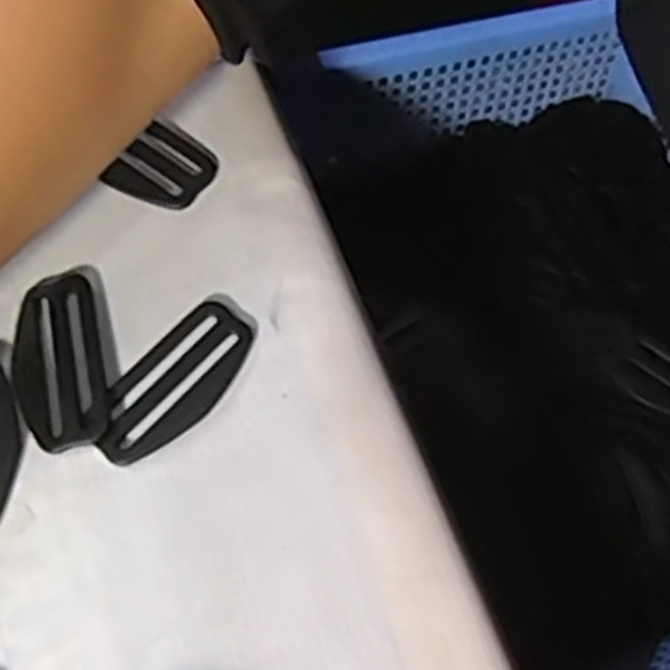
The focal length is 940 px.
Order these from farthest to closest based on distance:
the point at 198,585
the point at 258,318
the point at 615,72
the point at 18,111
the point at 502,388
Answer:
the point at 615,72, the point at 502,388, the point at 258,318, the point at 198,585, the point at 18,111

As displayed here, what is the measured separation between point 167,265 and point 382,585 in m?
0.129

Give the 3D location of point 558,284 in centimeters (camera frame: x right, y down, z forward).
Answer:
(10.5, -2.4, 43.5)

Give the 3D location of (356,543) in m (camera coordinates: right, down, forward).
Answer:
(0.007, 0.063, 0.286)

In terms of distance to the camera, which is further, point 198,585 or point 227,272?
point 227,272

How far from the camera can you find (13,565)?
289 millimetres

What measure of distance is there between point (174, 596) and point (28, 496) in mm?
55

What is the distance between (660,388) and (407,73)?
187 millimetres

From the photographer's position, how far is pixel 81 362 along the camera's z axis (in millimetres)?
311

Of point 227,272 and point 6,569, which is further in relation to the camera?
point 227,272

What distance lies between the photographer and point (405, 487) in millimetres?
292

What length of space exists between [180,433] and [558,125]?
0.292 meters

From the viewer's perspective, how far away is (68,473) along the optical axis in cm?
29.7

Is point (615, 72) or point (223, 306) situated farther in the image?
point (615, 72)

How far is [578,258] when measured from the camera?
44.8cm

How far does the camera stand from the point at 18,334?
12.44 inches

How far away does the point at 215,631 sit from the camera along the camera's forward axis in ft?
0.917

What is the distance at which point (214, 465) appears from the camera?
0.297 metres

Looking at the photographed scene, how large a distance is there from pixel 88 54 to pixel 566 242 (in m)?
0.267

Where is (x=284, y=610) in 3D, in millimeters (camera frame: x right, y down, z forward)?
(-15, 82, 281)

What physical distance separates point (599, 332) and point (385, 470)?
0.175 metres

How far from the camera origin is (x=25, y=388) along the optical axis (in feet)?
1.007

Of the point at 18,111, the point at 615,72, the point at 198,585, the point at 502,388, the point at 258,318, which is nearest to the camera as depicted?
the point at 18,111
